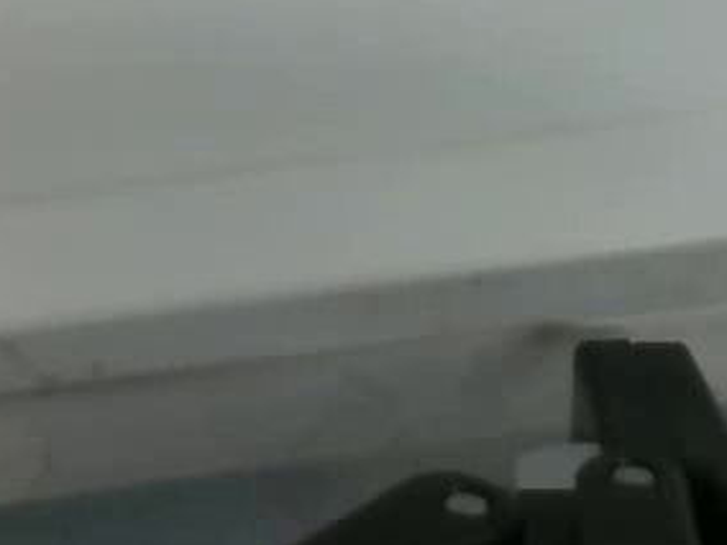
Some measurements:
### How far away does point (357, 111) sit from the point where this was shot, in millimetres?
about 223 mm

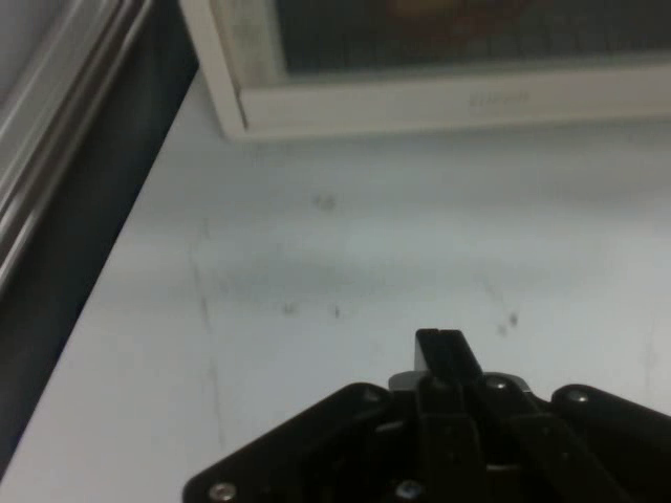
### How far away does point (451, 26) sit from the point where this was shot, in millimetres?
about 470 mm

